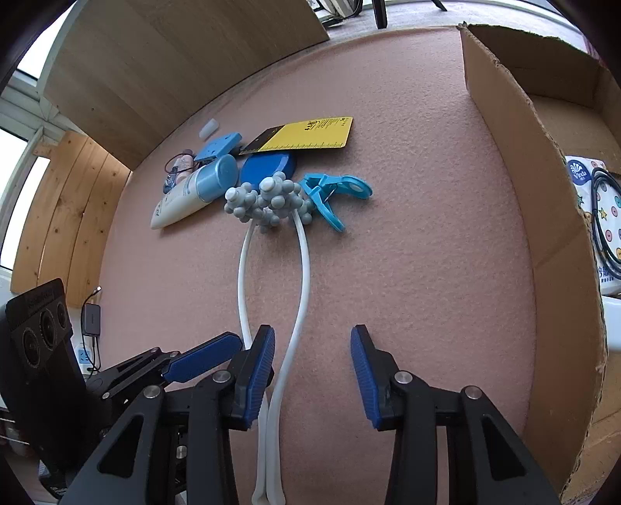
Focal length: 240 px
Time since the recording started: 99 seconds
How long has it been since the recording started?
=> It has been 99 seconds since the recording started.
Compare the depth of the surface at x=479, y=361 and the yellow card at x=310, y=134; which is closer to the camera?
=> The surface at x=479, y=361 is closer to the camera.
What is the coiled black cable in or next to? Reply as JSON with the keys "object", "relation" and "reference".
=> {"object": "black cable", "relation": "in", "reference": "cardboard box"}
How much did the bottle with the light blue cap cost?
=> Can't tell from the photo.
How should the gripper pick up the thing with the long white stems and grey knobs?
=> Close gently around both white stems together and lift slowly so the knobbly ends don't drag other items along.
Guess how far the surface at x=484, y=319 is from the lens. Answer in centimeters.
=> 9.6 centimetres.
Under 40 centimetres from the camera, the surface at x=270, y=268?
=> Yep
